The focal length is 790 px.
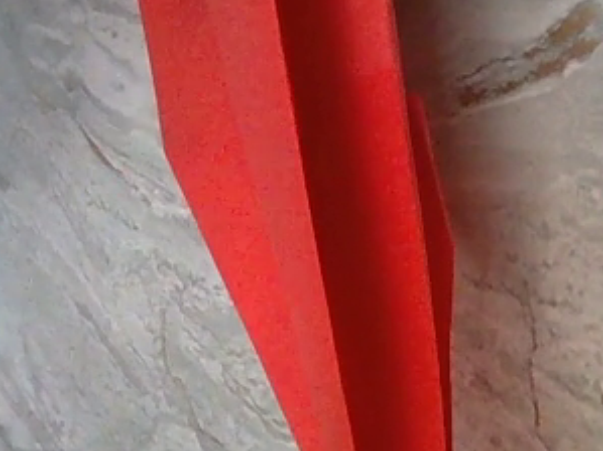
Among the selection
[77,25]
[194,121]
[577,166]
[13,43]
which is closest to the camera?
[577,166]

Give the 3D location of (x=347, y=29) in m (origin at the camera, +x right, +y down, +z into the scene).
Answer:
(0.006, -0.026, 0.102)

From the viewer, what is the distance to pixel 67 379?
266mm

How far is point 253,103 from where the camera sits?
123 millimetres

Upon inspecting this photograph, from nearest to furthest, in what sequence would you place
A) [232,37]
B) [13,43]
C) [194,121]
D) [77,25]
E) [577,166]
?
1. [577,166]
2. [232,37]
3. [194,121]
4. [77,25]
5. [13,43]

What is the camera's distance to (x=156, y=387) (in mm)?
208

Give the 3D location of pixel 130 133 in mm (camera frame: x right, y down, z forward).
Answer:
(-41, -22, 189)

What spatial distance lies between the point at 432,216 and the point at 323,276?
0.02 metres

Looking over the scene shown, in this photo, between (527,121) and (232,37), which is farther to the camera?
(232,37)

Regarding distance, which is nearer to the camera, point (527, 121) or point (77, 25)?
point (527, 121)

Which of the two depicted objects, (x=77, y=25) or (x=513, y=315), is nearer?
(x=513, y=315)

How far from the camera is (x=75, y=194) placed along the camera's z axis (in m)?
0.23

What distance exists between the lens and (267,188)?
4.91 inches

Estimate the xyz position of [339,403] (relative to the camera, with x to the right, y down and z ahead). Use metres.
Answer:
(0.005, 0.024, 0.108)

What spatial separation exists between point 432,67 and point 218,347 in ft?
0.30

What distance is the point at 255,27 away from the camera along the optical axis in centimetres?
11.5

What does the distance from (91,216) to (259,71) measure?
4.55 inches

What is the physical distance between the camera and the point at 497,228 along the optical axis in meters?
0.10

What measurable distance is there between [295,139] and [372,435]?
41 mm

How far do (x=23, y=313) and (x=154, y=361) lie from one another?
0.11 meters

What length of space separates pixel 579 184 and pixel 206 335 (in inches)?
4.16

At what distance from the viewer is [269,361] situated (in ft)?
0.48

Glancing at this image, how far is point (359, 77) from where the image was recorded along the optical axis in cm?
10.2
